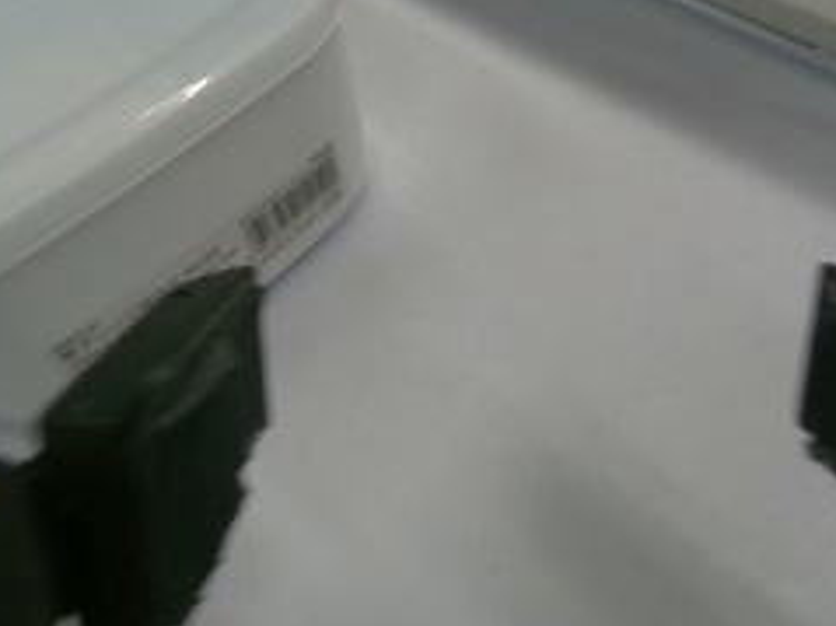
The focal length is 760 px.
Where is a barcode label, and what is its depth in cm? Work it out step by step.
Location: (306, 197)
Edges: (252, 243), (338, 166)
Span in the image = √((338 - 252)² + (243 - 166)²) = 115 px
Real span ≈ 2.6 cm
Distance = focal length × real span / span in the image = 760 × 2.6 / 115 = 17.2 cm
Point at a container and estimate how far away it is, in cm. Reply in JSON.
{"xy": [134, 113], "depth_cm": 12.9}
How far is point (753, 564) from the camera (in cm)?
13.9
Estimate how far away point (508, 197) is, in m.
0.19
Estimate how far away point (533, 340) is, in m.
0.17
